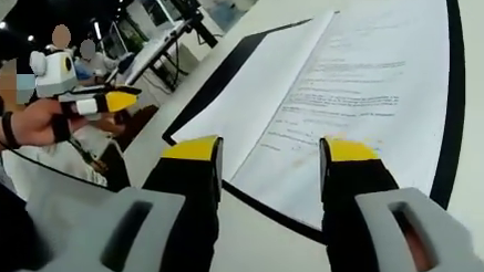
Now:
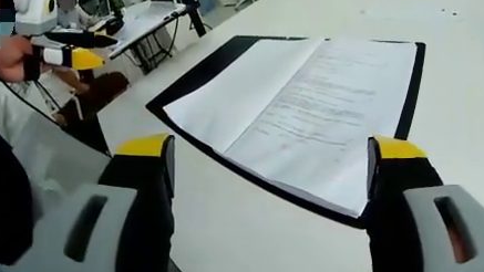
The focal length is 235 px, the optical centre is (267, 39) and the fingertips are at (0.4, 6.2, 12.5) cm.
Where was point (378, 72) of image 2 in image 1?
[402, 33]
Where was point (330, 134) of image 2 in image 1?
[354, 136]
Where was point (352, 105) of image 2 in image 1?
[378, 87]
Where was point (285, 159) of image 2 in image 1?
[298, 181]
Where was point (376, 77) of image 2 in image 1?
[401, 41]
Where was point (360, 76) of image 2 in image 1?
[381, 45]
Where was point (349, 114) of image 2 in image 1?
[376, 101]
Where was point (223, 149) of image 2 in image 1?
[230, 176]
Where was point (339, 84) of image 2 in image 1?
[357, 63]
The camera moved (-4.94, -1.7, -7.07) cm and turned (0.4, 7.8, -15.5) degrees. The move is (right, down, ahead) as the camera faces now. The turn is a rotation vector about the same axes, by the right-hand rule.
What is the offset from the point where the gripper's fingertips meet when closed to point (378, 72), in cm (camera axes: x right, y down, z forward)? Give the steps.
Same point in image 1: (402, 33)
Lens distortion: too large to triangulate
Depth: about 32.2 cm
Right of the camera: about 16.6 cm
Down from the camera: about 5.0 cm
From the fingertips = (right, down, depth) - fingertips = (16.6, 5.0, 32.2) - (0.4, 6.2, 12.5) = (16.2, -1.2, 19.7) cm
Would closing now pinch that exact spot? no
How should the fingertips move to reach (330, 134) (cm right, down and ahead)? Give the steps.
Same point in image 1: (354, 136)
Lens distortion: noticeable, but triangulation still works here
Without the rotation = (354, 136) rotated by (-0.4, -7.8, 15.5) degrees = (292, 150)
Disparity in x = 292 - 330 = -38 px
Pixels from centre = 292 - 267 = 25 px
Depth = (focal length * move right - pixels from centre * move ahead) / disparity = (235 * (-4.94) - 25 * (-7.07)) / (-38) = (-1160.9 - (-176.75)) / (-38) = -984.15 / (-38) = 25.9 cm
Right of the camera: about 7.6 cm
Down from the camera: about 11.5 cm
From the fingertips = (right, down, depth) - fingertips = (7.6, 11.5, 25.9) - (0.4, 6.2, 12.5) = (7.2, 5.3, 13.4) cm
Would closing now pinch that exact spot? no
